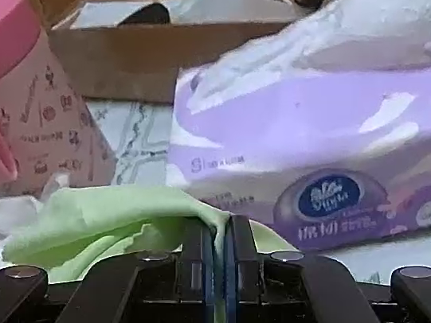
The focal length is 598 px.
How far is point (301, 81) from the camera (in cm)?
26.6
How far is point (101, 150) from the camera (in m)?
0.374
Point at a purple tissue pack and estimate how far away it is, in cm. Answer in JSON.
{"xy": [328, 142], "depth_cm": 24.3}
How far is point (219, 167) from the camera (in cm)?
25.3
